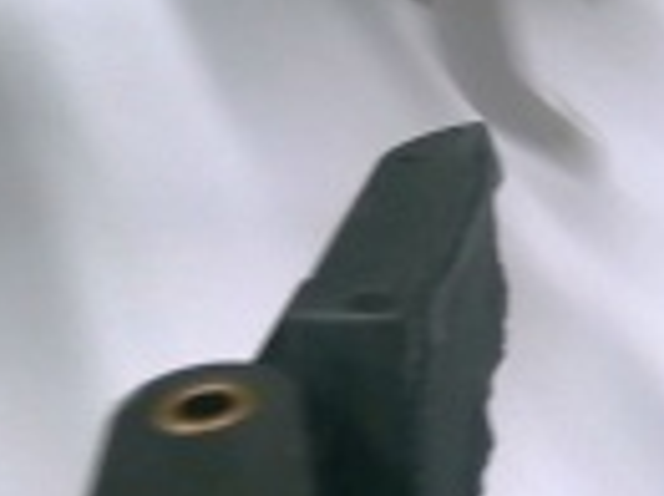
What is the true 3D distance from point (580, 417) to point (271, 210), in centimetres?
It comes to 9.1 centimetres.

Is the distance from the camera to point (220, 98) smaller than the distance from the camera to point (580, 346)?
No.

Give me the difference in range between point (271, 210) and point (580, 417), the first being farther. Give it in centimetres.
Point (271, 210) sits 5.5 centimetres further back.

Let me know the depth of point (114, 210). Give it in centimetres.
I'd say 27.3 centimetres.

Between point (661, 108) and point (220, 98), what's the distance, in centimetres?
That's roughly 11.2 centimetres.

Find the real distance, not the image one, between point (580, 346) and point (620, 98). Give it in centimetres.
They're about 7.6 centimetres apart.

